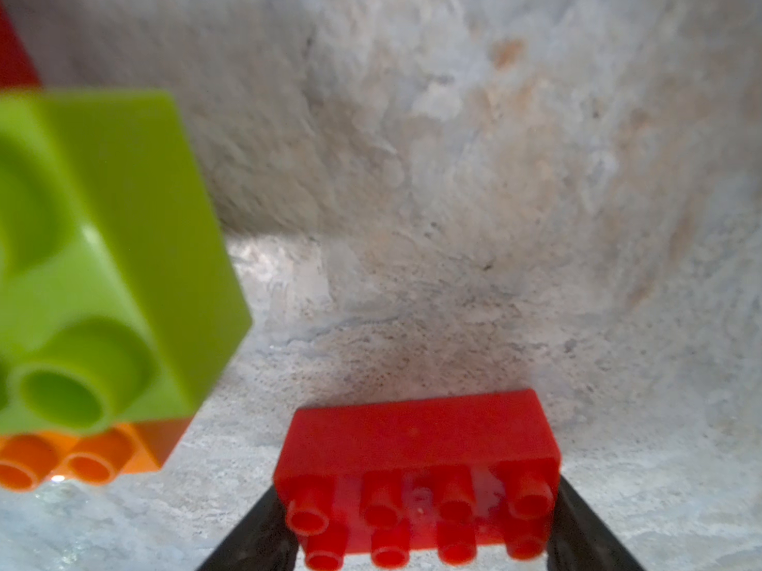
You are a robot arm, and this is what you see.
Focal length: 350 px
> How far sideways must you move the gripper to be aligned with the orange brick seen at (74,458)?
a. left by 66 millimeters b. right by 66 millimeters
a.
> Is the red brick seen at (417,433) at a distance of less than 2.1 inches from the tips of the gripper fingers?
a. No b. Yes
b.
